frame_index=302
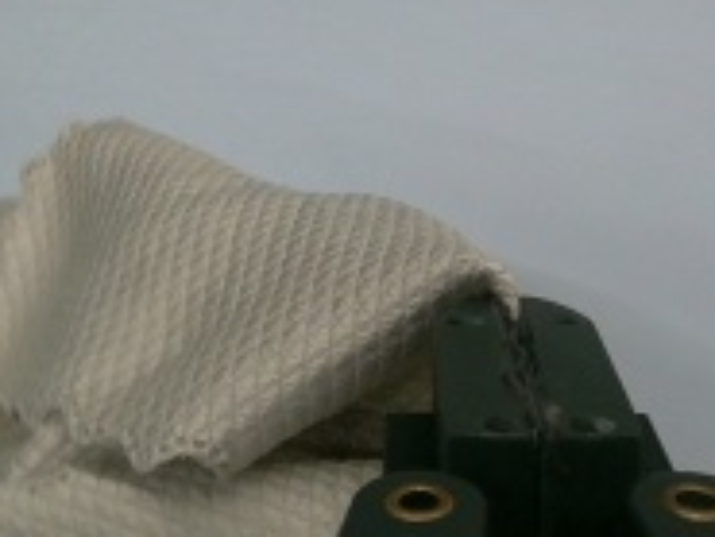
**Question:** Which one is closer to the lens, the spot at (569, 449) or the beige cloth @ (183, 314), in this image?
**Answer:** spot at (569, 449)

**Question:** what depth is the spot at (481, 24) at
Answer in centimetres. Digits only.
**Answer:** 25.6

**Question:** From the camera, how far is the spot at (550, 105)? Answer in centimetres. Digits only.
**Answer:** 22.5

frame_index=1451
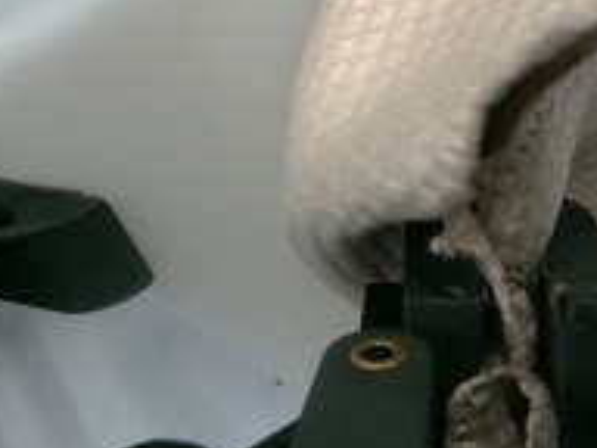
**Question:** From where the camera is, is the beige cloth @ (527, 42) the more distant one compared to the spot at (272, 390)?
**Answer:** nope

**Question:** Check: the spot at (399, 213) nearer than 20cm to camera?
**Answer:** yep

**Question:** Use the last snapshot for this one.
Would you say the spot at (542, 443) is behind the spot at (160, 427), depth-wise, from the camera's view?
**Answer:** nope

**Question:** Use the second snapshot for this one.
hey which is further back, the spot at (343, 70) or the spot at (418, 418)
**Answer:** spot at (343, 70)

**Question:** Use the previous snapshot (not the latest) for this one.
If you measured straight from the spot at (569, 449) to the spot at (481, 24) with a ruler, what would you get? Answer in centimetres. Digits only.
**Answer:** 20.3

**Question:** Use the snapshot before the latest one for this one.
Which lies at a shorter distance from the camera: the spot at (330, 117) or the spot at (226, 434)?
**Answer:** spot at (226, 434)

